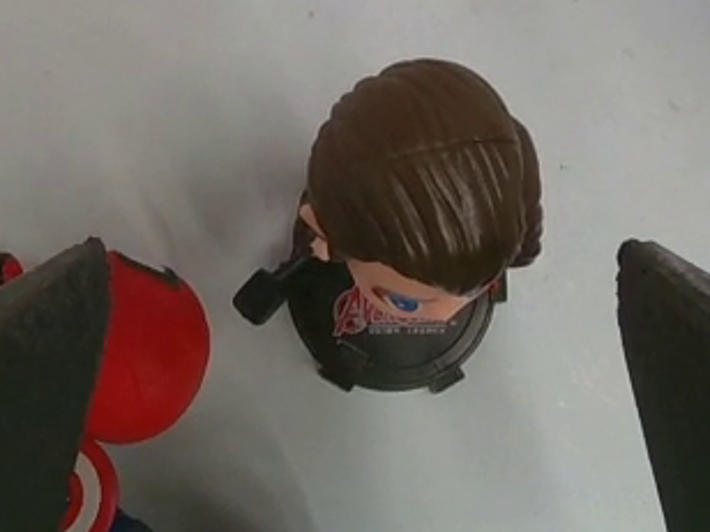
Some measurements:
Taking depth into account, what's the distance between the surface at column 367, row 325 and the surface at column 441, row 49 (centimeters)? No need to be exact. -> 8
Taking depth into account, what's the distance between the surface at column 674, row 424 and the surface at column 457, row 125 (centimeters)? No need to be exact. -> 6
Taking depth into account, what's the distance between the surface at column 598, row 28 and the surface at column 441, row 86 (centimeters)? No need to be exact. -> 12
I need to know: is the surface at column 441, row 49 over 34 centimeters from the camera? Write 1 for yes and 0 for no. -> 0
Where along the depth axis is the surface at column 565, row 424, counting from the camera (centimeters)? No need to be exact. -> 24
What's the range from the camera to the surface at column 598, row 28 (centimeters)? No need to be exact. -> 26
